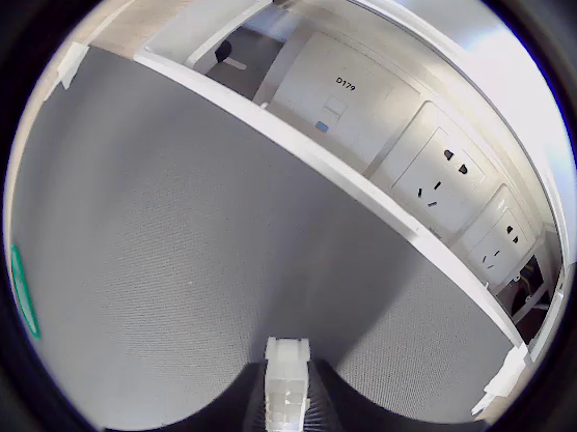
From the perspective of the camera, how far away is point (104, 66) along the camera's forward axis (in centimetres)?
8.3

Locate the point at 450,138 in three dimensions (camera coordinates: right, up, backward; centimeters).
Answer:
(11.2, 5.4, -16.5)

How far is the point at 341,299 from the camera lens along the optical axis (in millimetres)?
78

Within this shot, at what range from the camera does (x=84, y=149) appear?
0.081 meters

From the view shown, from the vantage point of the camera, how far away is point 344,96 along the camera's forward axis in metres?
0.184

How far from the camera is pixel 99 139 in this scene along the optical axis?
3.18 inches

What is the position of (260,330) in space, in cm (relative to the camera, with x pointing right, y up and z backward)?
(-0.8, -3.3, -7.8)

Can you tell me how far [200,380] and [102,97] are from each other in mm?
116

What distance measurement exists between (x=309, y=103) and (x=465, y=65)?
0.128 m

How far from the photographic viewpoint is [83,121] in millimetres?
82

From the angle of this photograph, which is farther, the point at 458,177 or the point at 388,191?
the point at 388,191

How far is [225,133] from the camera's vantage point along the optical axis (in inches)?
3.16

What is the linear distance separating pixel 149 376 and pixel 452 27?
19.9cm

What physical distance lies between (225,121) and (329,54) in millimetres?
134

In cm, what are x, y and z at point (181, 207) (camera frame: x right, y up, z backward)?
(-3.1, 0.2, -7.9)

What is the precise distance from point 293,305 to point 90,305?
0.080 m

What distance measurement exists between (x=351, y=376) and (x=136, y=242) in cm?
7.9

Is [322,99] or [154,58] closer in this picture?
[154,58]

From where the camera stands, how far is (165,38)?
8.7cm

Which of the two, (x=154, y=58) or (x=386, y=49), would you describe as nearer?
(x=154, y=58)

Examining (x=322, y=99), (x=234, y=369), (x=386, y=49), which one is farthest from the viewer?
(x=322, y=99)

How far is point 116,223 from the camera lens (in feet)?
0.260

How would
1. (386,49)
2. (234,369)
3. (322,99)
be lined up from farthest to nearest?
(322,99) > (386,49) > (234,369)
